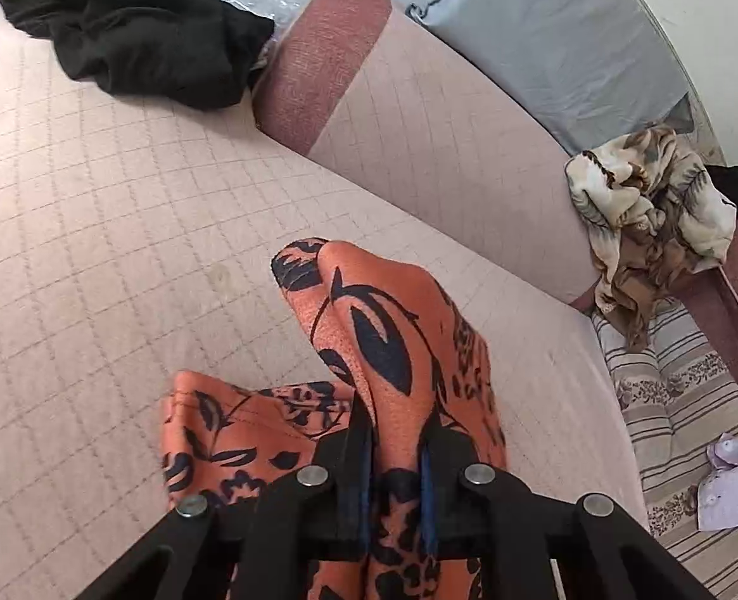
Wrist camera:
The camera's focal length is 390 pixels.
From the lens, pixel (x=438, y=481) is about 3.1 inches away.
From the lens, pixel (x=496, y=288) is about 23.3 inches away.
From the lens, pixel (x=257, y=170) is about 15.8 inches away.
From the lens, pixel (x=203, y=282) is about 11.2 inches away.
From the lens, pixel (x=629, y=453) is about 22.6 inches away.
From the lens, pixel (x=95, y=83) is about 11.5 inches away.
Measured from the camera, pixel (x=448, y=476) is 3.2 inches away.
